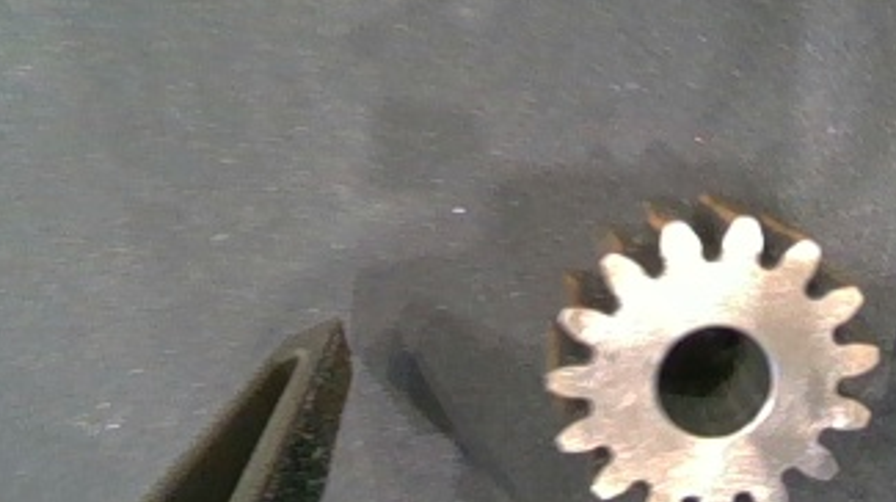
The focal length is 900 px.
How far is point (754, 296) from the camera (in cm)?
11.4
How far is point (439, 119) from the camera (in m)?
0.127
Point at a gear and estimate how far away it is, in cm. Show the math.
Position in the image: (707, 382)
Endpoints: (688, 498), (741, 216)
Span in pixels = √((741 − 688)² + (498 − 216)²) = 287 px
Real span ≈ 3.9 cm
Distance = focal length × real span ÷ span in pixels = 900 × 3.9 ÷ 287 = 12.2 cm
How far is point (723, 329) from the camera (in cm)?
12.4
